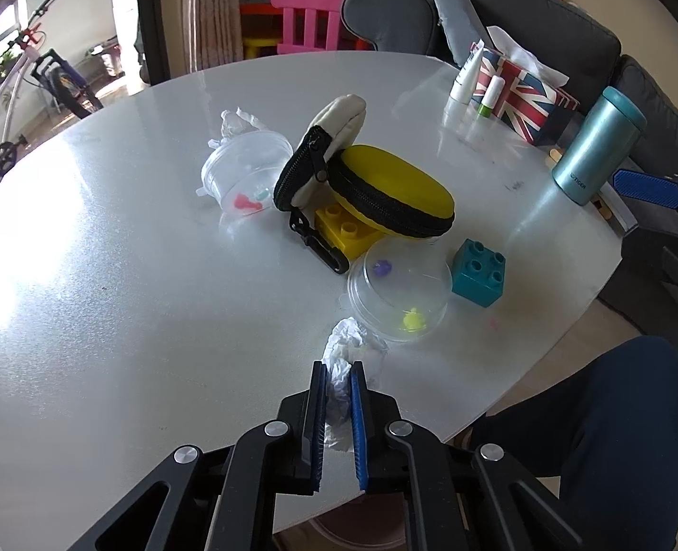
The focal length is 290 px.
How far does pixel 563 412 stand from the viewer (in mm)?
215

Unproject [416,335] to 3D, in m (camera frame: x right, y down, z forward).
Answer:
(0.044, 0.033, 0.157)

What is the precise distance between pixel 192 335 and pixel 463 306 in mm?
160

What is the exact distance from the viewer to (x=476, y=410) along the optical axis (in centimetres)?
13.8

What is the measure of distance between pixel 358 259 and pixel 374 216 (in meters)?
0.041

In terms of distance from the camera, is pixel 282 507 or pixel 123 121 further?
pixel 123 121

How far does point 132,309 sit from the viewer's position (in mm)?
144

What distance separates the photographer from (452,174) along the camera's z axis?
242mm

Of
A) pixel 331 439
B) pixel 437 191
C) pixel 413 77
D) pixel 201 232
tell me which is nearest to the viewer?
pixel 331 439

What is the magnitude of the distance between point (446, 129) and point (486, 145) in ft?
0.167

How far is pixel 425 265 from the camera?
17.8 cm

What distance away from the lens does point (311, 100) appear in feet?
0.937

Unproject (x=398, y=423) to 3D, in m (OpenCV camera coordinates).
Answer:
(0.017, 0.043, 0.076)

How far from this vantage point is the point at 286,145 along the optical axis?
0.527 ft

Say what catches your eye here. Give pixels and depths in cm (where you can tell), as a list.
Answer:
- teal brick [480,273]: 16.2 cm
- beige pouch [334,125]: 12.6 cm
- teal flask [596,145]
- white table [120,273]: 15.5 cm
- yellow brick [342,228]: 16.1 cm
- yellow zip case [396,197]: 13.3 cm

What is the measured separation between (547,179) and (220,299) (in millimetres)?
374

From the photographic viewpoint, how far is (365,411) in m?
0.083

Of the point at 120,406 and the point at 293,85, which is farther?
the point at 293,85
